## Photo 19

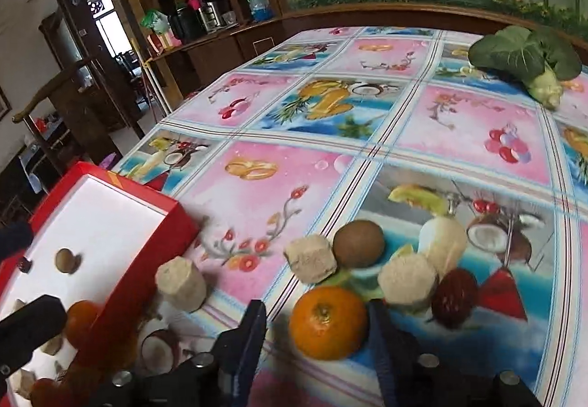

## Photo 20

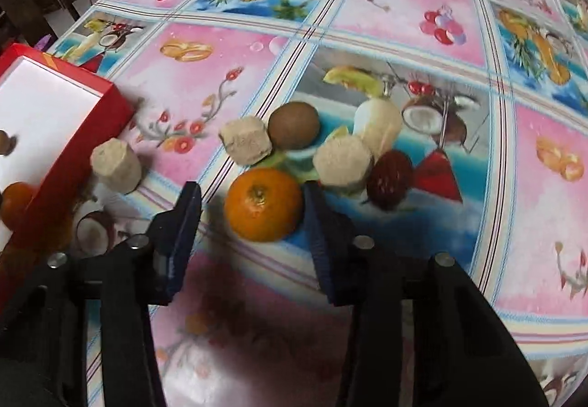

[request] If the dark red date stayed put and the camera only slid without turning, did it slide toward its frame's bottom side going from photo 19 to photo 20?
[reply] yes
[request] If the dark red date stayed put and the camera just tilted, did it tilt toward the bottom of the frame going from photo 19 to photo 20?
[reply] yes
